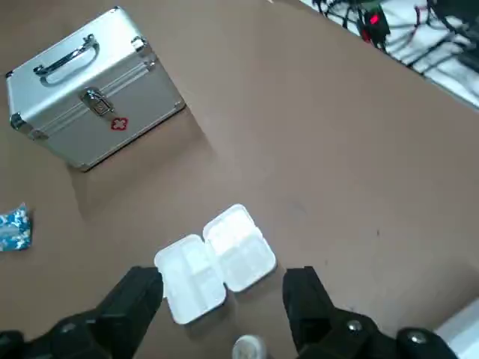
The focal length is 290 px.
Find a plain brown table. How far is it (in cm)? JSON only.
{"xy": [352, 142], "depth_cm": 44.9}
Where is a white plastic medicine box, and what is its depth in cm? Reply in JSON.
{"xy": [218, 262], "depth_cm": 40.2}
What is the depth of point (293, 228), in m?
0.411
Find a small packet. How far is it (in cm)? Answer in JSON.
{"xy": [14, 228], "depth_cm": 51.6}
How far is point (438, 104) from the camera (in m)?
0.440
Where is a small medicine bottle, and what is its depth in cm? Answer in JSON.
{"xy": [247, 347], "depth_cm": 31.3}
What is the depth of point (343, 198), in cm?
41.1
